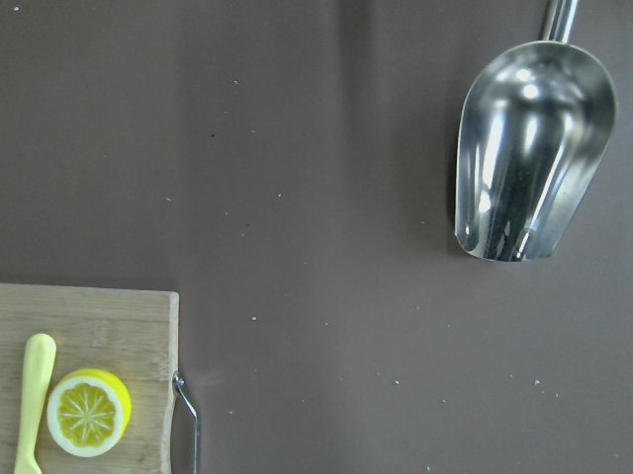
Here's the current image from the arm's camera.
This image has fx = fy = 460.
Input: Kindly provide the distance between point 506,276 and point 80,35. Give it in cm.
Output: 37.2
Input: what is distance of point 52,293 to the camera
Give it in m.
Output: 0.341
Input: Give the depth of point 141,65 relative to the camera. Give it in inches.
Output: 13.8
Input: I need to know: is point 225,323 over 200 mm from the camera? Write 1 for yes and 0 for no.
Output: 1
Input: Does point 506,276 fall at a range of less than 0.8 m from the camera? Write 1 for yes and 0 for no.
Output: 1
